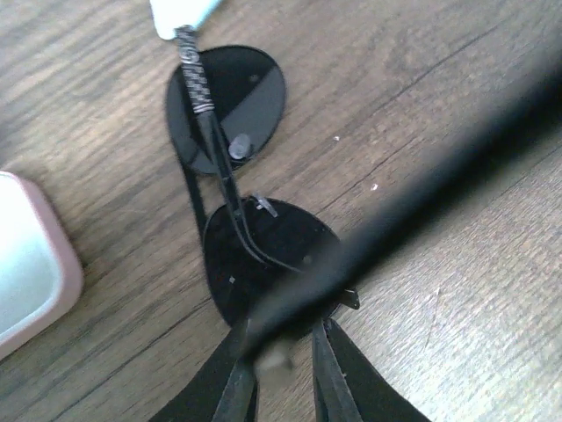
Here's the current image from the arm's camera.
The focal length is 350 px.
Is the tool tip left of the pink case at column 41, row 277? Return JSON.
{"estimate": false}
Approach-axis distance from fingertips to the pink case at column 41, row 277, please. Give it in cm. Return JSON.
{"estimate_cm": 5.2}
